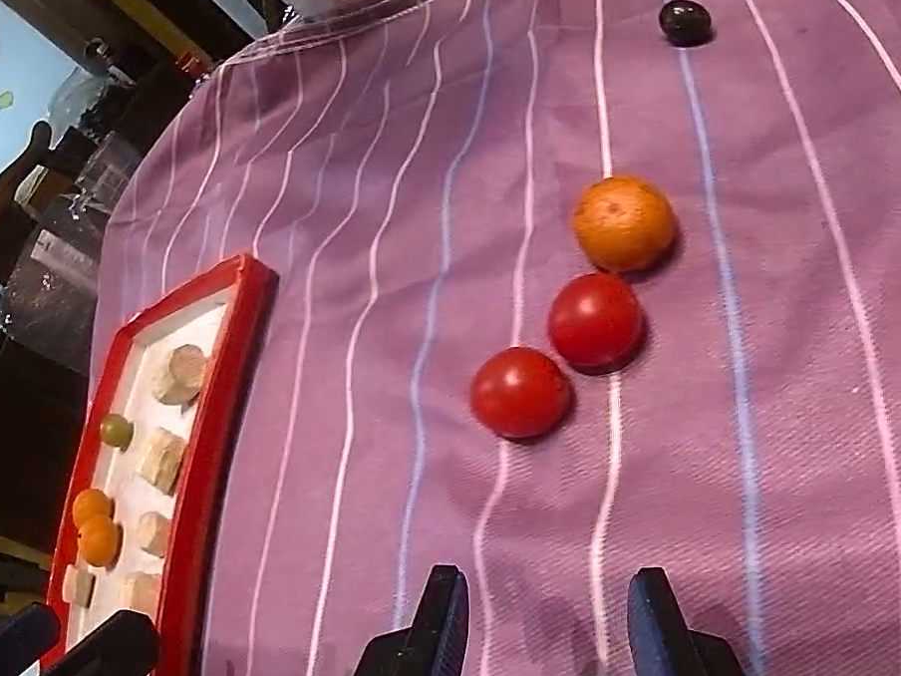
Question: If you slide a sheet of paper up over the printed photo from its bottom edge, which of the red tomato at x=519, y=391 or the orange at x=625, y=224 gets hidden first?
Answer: The red tomato.

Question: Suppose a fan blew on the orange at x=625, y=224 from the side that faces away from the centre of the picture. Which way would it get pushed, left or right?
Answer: Left.

